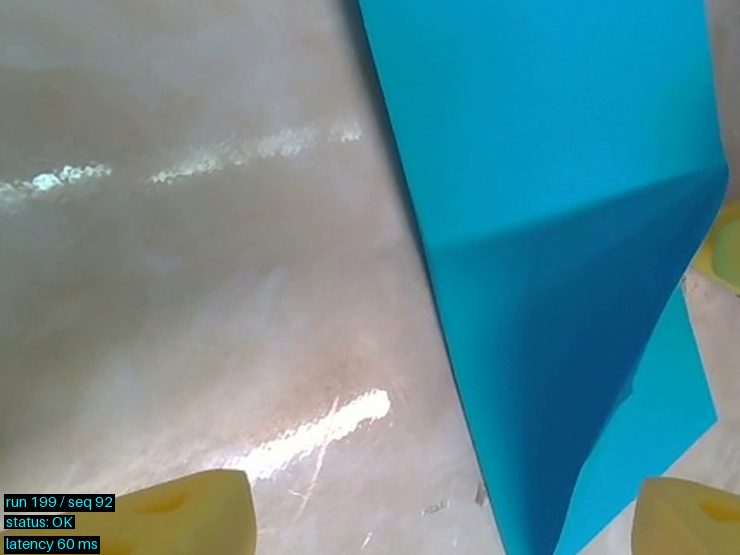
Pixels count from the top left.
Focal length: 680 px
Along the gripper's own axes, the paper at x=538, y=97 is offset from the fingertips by 0.9 in to the right, 1.4 in up and 3.8 in forward.
